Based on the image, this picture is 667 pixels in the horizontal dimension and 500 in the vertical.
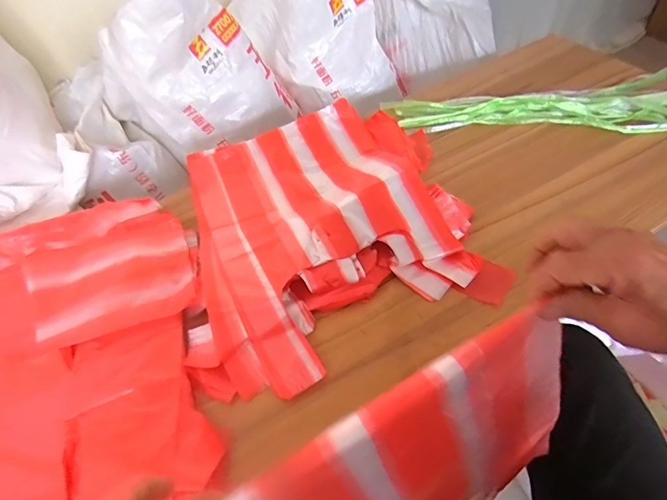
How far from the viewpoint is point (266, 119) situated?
85.3 centimetres

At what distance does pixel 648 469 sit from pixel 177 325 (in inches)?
22.08

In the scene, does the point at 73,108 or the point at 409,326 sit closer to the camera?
the point at 409,326

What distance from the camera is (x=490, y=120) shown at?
723mm

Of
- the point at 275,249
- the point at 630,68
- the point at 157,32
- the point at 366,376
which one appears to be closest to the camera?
the point at 366,376

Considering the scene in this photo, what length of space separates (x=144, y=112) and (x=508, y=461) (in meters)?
0.793

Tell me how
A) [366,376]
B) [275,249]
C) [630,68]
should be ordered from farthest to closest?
1. [630,68]
2. [275,249]
3. [366,376]

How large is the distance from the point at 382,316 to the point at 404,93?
731 mm

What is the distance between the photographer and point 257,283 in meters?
0.489

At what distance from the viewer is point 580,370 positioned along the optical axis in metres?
0.456

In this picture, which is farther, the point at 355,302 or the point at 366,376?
the point at 355,302

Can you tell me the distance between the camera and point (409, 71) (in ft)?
3.307

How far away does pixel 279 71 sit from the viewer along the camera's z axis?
91.9cm

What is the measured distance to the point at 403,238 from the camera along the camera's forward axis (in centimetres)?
53.6

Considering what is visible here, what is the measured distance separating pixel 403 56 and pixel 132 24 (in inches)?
24.70

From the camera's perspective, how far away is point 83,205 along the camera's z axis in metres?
0.758

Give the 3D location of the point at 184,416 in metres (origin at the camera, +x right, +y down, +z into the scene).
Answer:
(-0.159, 0.178, 0.421)

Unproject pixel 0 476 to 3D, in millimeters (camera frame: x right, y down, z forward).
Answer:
(-325, 221, 385)

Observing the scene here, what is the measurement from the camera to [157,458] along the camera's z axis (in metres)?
0.386

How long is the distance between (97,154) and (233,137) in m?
0.258

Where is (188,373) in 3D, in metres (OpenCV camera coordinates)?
(-0.168, 0.143, 0.458)

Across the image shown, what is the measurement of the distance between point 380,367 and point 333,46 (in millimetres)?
746
